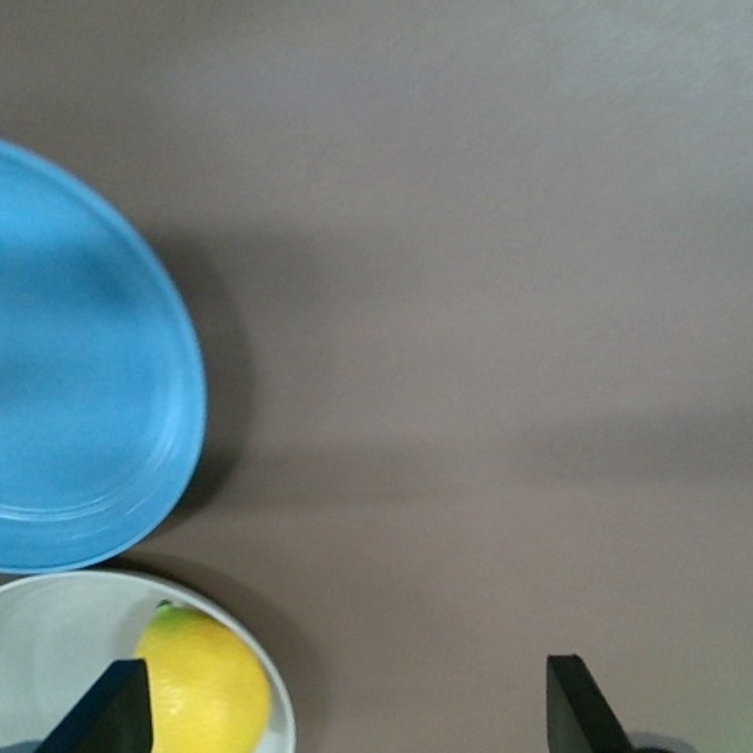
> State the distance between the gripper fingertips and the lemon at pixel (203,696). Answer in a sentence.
The lemon at pixel (203,696) lies roughly 184 millimeters from the fingertips.
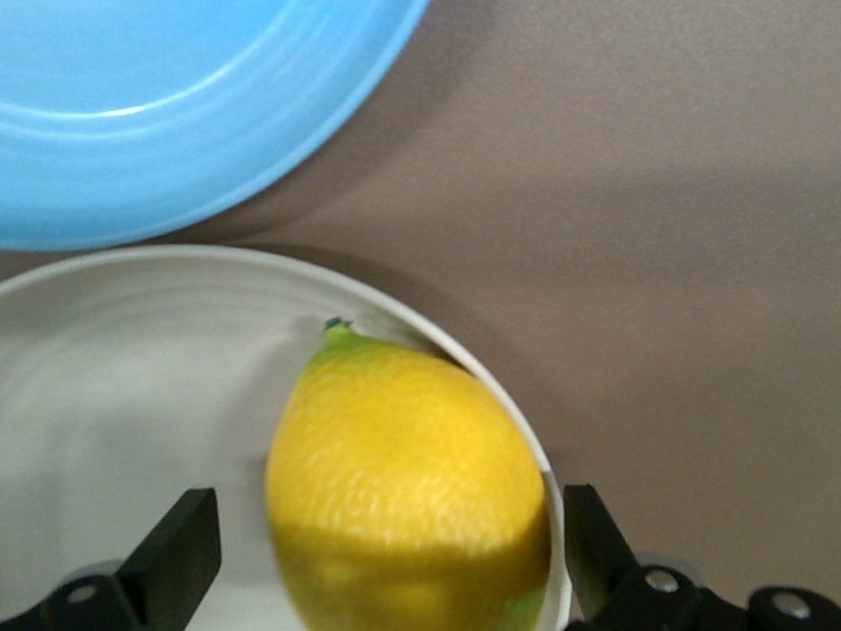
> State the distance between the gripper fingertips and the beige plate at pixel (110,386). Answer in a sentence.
The beige plate at pixel (110,386) lies roughly 89 millimeters from the fingertips.
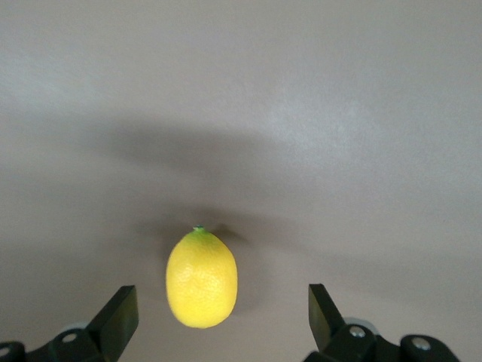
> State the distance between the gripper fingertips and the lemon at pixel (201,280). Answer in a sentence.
The lemon at pixel (201,280) lies roughly 45 millimeters from the fingertips.
